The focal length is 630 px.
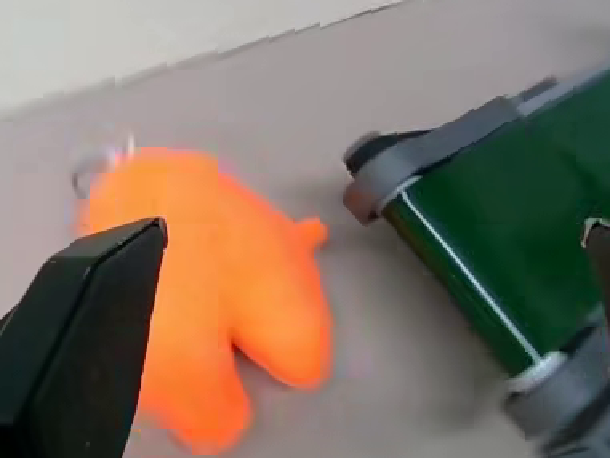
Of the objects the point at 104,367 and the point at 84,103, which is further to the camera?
the point at 84,103

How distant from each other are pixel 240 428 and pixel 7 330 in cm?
16.1

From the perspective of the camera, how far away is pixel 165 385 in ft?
0.670

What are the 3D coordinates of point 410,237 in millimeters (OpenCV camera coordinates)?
(38, 3, 230)

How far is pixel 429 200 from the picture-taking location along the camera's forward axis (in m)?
0.229

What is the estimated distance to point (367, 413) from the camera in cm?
24.6

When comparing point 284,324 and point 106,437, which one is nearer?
point 106,437

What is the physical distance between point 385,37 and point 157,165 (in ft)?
0.667

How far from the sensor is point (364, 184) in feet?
0.757

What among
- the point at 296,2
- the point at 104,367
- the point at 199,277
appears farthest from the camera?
the point at 296,2

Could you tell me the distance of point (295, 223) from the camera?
0.240 metres

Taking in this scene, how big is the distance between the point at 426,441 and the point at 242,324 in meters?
0.090

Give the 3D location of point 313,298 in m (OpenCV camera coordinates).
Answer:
(0.003, 0.025, 0.229)

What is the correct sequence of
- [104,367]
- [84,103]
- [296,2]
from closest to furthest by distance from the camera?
[104,367], [84,103], [296,2]

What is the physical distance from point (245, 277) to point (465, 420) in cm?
11.2

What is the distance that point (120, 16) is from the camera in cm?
30.3

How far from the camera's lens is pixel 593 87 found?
30.1 centimetres

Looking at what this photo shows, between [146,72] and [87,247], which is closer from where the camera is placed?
[87,247]

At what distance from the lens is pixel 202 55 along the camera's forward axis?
12.20 inches

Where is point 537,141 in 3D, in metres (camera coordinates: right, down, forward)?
(0.099, -0.037, 0.267)

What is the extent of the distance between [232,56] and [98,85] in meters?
0.071

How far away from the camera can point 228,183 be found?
0.229 m

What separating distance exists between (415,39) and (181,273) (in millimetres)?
240
